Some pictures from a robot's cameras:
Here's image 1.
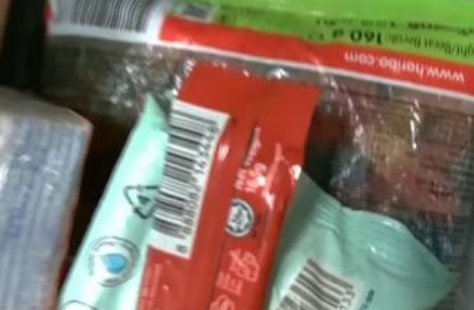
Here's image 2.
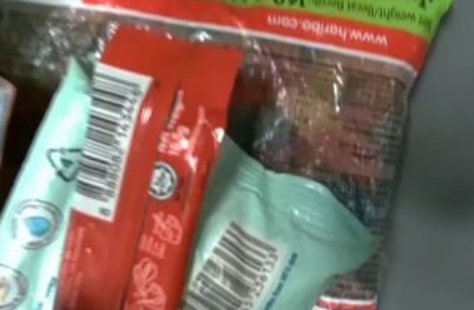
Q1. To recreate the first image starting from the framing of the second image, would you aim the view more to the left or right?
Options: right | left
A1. left

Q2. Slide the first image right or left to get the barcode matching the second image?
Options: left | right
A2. left

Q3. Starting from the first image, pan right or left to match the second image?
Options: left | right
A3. right

